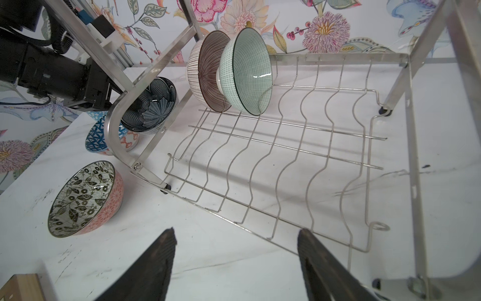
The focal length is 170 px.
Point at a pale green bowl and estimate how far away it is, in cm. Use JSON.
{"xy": [244, 72], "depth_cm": 28.1}
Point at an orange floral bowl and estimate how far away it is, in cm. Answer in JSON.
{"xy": [87, 202], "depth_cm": 31.4}
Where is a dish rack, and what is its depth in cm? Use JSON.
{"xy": [428, 285], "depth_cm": 10.4}
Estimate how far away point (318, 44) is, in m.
0.389
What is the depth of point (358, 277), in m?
0.178
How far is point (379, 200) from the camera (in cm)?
20.9
